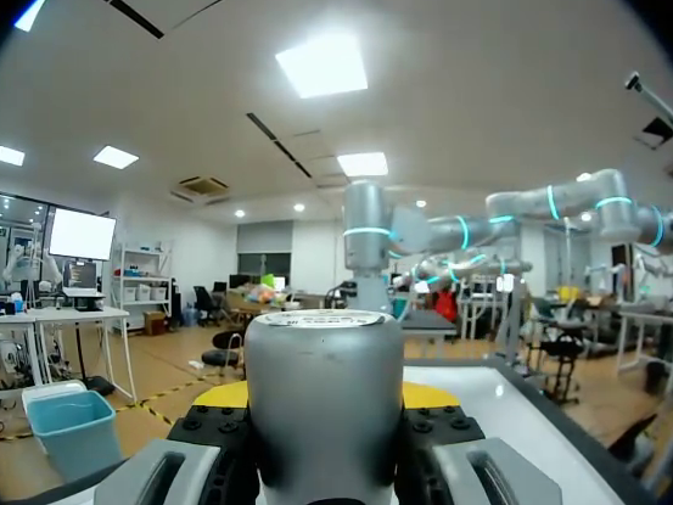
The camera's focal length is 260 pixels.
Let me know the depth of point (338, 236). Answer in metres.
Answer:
5.34m
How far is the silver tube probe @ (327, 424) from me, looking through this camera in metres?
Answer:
0.06m
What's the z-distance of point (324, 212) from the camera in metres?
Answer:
5.23m
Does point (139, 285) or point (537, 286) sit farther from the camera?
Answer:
point (537, 286)
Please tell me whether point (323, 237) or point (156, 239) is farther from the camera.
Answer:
point (323, 237)
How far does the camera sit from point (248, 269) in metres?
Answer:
5.59m
